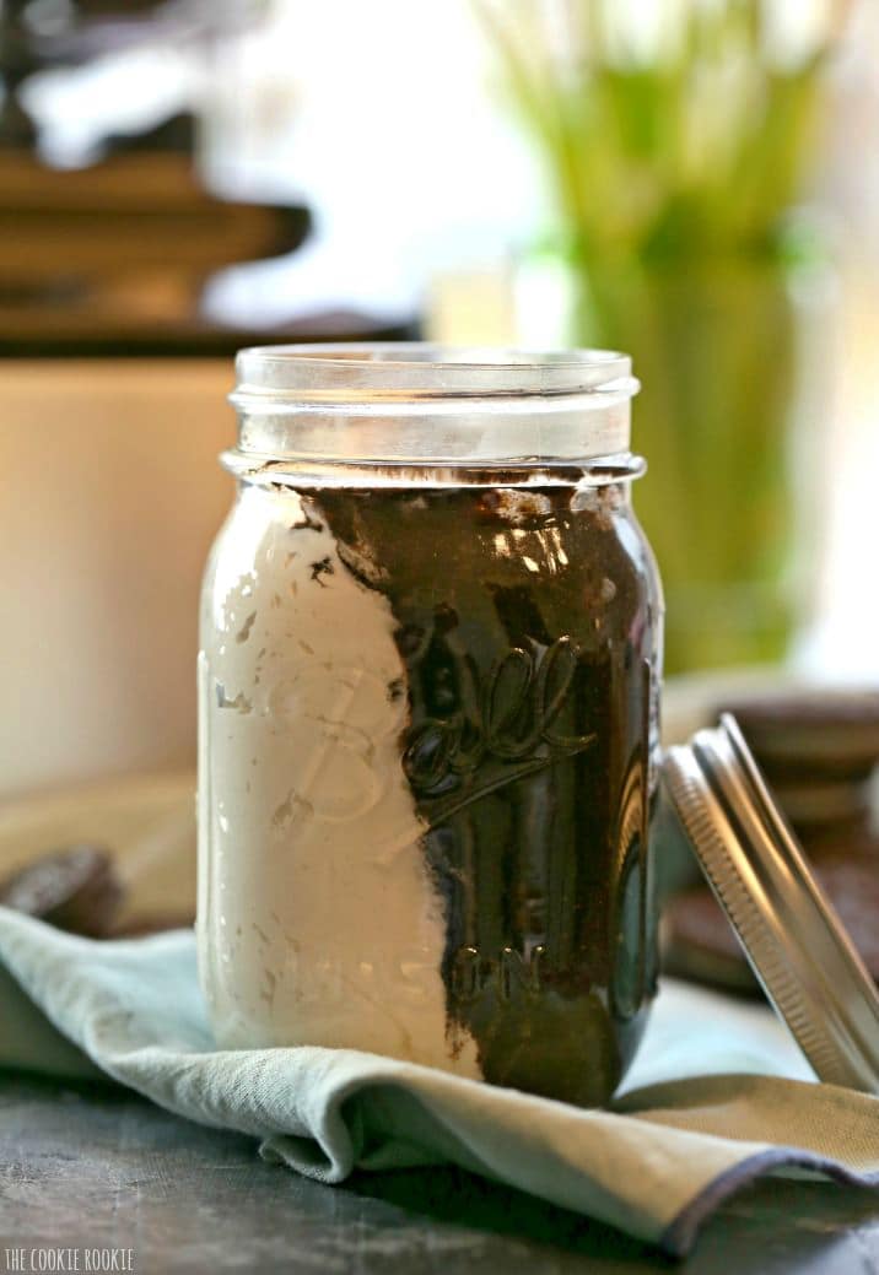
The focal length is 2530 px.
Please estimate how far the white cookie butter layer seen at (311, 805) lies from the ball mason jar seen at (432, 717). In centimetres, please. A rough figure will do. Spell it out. three centimetres
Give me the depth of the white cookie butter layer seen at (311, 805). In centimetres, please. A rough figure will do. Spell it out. forty-four centimetres
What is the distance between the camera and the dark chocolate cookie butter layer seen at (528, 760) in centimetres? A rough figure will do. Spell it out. forty-four centimetres
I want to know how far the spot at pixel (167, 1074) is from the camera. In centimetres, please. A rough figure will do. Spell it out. forty-five centimetres
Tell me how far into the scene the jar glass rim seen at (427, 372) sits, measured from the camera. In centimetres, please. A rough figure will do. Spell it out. forty-four centimetres
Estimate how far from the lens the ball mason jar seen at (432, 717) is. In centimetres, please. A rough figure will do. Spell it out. forty-three centimetres
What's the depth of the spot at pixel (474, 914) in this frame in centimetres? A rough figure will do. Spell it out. forty-four centimetres
